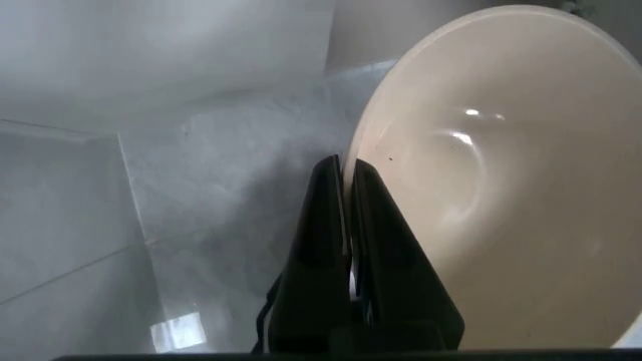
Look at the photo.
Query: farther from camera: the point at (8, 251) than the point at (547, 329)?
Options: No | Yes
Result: Yes
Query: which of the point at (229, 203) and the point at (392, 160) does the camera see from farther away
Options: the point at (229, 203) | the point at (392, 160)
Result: the point at (229, 203)
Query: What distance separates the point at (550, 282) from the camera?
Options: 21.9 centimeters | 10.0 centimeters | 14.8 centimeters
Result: 14.8 centimeters
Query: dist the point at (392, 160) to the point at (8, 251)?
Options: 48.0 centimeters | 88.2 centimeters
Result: 48.0 centimeters
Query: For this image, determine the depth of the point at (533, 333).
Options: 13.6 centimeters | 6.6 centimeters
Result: 13.6 centimeters
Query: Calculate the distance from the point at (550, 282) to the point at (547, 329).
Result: 2.3 centimeters.
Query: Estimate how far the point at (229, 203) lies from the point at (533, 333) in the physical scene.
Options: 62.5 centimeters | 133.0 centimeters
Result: 62.5 centimeters
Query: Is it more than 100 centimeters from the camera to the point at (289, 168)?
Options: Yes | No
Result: No
